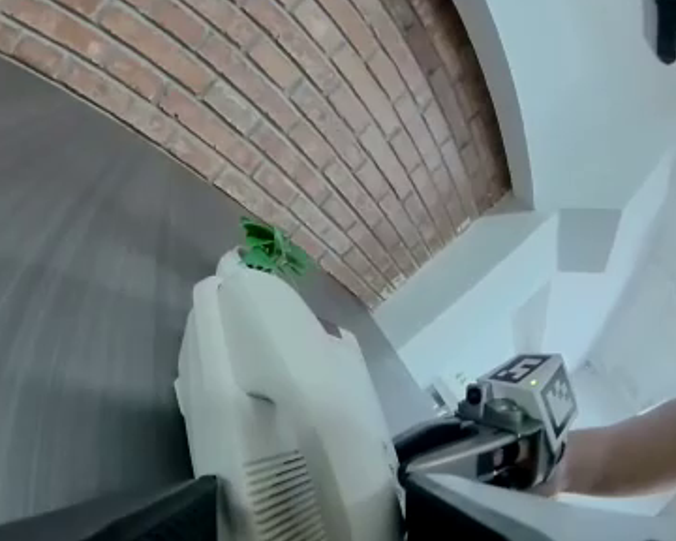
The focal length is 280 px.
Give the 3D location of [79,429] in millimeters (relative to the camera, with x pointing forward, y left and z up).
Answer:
(78, 110, -62)

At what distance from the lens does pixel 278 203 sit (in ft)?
2.245

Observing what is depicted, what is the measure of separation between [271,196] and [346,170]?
7.78 inches

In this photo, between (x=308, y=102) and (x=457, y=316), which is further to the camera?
(x=457, y=316)

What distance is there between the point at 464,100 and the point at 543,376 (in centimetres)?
77.5

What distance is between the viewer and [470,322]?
1025 mm

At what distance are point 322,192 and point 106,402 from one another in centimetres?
67.6

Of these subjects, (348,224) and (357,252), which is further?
(357,252)

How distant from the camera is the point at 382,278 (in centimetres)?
99.8

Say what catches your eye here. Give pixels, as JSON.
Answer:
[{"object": "telephone", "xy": [288, 417]}]

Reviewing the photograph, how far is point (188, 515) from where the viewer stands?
0.047m

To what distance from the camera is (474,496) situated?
0.181 feet

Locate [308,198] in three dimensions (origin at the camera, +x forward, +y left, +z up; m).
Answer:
(0.710, 0.070, 0.181)

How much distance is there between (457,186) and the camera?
2.941 ft

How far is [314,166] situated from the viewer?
672mm

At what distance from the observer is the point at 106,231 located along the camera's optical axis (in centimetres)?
19.3

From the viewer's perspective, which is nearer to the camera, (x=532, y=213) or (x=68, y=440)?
(x=68, y=440)

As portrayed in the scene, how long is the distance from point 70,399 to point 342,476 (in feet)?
0.404
